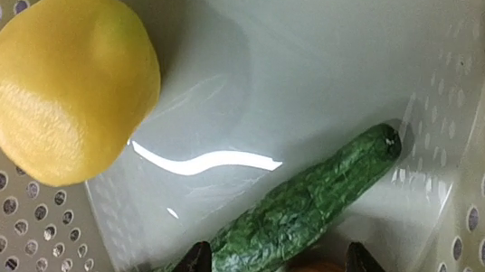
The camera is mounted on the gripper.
**Is the basket at x=409, y=5 closer to the image's right edge than to its left edge?
a) no b) yes**
b

**If the robot grabbed the lemon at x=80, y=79 when it meant to grab the cucumber, did it err to the right or left?
a) left b) right**
a

**Would a robot that believes the cucumber is further left than the lemon in this view be mistaken?
a) yes b) no**
a

